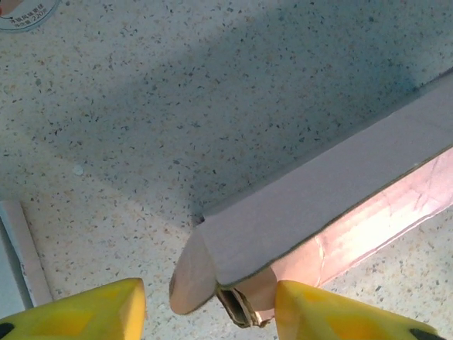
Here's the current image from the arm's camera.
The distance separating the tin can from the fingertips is 0.228 metres.
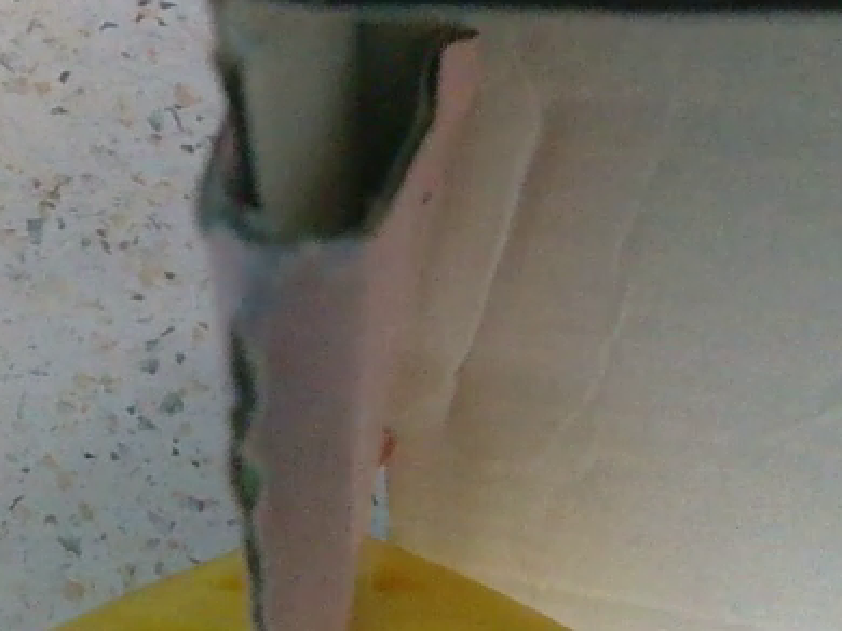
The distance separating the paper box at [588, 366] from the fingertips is 0.040 metres.
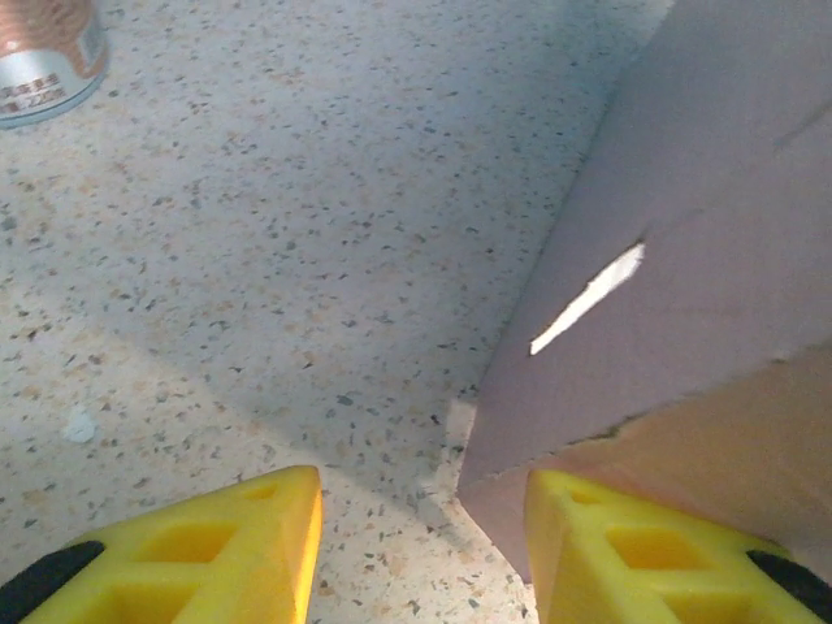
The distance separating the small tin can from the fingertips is 0.179 metres.
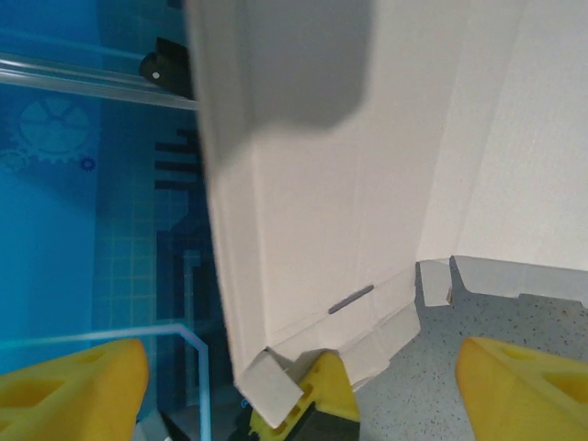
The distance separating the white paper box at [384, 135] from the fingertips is 0.126 metres.
